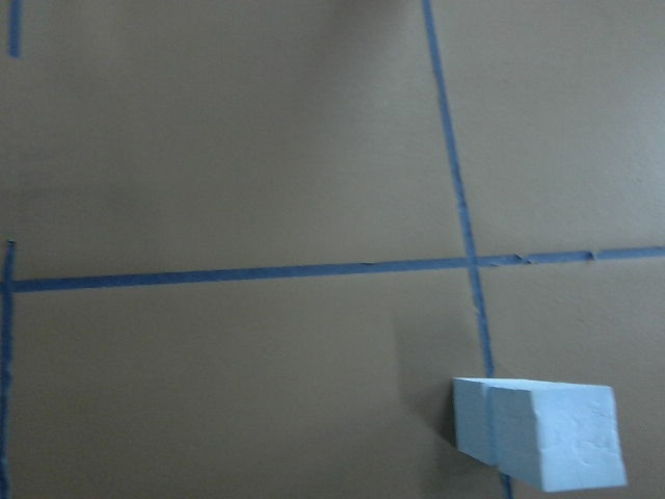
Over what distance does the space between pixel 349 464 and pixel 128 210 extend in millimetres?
282

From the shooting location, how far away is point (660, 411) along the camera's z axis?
448 mm

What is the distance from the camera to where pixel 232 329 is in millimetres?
405

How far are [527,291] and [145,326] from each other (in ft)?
1.119

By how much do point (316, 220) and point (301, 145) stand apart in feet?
0.243

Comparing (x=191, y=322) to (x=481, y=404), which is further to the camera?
(x=191, y=322)

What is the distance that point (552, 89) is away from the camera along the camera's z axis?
507 millimetres

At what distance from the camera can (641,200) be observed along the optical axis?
1.622 ft

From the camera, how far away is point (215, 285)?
0.411 metres

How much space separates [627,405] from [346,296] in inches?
11.00

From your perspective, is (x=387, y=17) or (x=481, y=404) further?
(x=387, y=17)

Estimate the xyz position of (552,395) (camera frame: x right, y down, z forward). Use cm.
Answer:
(14.1, 9.2, 31.0)

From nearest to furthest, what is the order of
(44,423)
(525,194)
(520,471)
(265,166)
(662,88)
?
(520,471), (44,423), (265,166), (525,194), (662,88)

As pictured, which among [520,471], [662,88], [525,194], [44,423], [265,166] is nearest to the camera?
[520,471]

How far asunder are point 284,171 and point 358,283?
0.403ft

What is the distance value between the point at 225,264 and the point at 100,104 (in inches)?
7.19

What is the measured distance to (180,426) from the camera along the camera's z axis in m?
0.383

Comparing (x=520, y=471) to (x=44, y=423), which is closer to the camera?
(x=520, y=471)

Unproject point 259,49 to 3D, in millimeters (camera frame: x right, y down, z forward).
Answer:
(-71, -195, 464)

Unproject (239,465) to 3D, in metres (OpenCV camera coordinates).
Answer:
(-0.074, 0.169, 0.384)

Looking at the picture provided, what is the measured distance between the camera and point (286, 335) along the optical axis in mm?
411

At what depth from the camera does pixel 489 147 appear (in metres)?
0.481

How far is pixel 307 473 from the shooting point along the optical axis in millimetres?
391
